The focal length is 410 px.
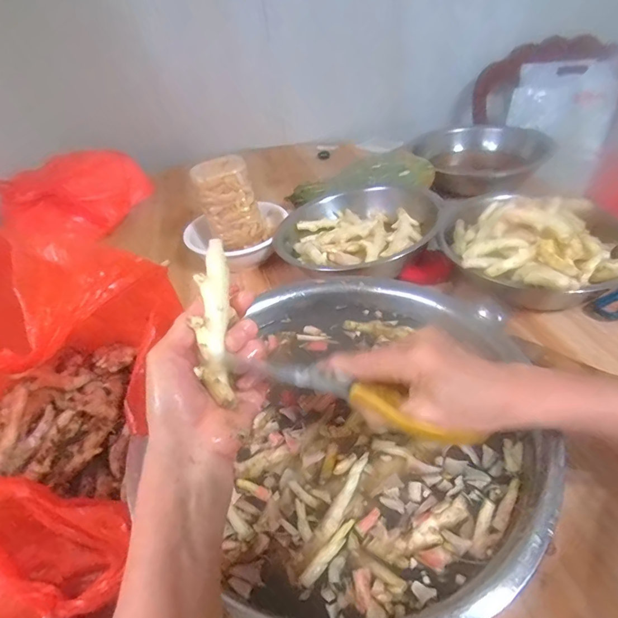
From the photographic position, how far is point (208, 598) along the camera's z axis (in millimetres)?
254

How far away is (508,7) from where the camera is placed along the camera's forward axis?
3.249 feet

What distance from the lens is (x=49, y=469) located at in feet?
1.42

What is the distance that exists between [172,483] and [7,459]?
12.05 inches

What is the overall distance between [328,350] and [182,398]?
21.6 cm

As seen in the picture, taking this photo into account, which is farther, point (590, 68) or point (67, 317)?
point (590, 68)

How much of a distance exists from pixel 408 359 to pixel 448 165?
33.00 inches

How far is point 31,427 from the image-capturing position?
49.1 centimetres

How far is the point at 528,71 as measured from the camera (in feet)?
3.34

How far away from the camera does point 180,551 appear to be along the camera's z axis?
0.817 feet

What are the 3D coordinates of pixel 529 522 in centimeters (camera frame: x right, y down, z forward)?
(15.0, 14.5, 28.1)

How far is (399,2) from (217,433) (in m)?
1.23

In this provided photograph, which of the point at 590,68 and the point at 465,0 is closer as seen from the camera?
the point at 590,68

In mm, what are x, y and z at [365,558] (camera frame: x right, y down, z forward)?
(42, 184, 305)

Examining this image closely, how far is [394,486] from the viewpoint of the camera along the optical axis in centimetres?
34.0

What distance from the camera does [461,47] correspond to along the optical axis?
103.0cm

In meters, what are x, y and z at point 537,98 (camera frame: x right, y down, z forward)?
(0.572, -0.527, 1.034)

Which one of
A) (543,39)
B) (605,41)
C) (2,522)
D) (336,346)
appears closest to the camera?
(2,522)

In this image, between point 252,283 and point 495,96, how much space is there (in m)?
0.85

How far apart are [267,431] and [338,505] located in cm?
9.7

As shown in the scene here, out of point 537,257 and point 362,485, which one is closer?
point 362,485

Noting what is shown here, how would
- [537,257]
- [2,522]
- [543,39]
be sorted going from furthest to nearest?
[543,39] > [537,257] > [2,522]

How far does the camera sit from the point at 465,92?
1.08 m
